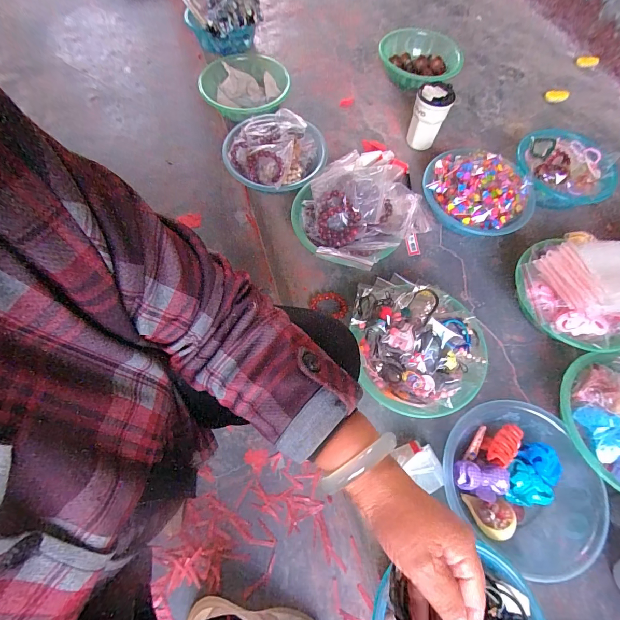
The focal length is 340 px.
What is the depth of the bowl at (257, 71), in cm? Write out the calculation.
Edge pixels: (197, 87), (290, 87)
Actual span ≈ 25.5 cm
Span in the image = 290 - 197 = 93 px
Distance = focal length × actual span / span in the image = 340 × 25.5 / 93 = 93.2 cm
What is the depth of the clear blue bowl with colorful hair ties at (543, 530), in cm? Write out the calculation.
Edge pixels: (457, 419), (597, 559)
Actual span ≈ 31.8 cm
Span in the image = √((597 - 457)² + (559 - 419)²) = 198 px
Distance = focal length × actual span / span in the image = 340 × 31.8 / 198 = 54.6 cm
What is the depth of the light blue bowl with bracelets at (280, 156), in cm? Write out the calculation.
Edge pixels: (221, 151), (326, 151)
Actual span ≈ 24.9 cm
Span in the image = 326 - 221 = 105 px
Distance = focal length × actual span / span in the image = 340 × 24.9 / 105 = 80.6 cm
